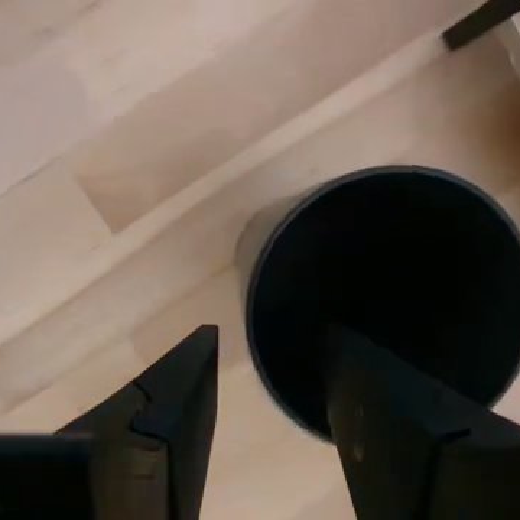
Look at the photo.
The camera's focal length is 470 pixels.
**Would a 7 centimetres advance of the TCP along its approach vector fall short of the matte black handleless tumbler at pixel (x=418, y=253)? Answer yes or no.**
No

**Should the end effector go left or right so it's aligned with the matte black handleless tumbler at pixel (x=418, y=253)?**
Right

